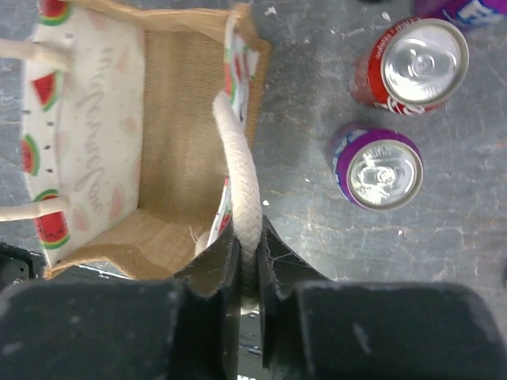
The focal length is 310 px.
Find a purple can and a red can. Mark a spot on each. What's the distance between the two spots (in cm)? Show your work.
Purple can: at (375, 162), depth: about 22.5 cm
Red can: at (414, 67), depth: about 20.3 cm
Gap across the image: about 6.4 cm
Depth gap = 22.5 - 20.3 = 2.2 cm
Total distance = sqrt(gap across the image^2 + depth gap^2) = sqrt(6.4^2 + 2.2^2) = 6.8 cm
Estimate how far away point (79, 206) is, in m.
0.27
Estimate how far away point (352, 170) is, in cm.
22.9
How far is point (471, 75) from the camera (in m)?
0.30
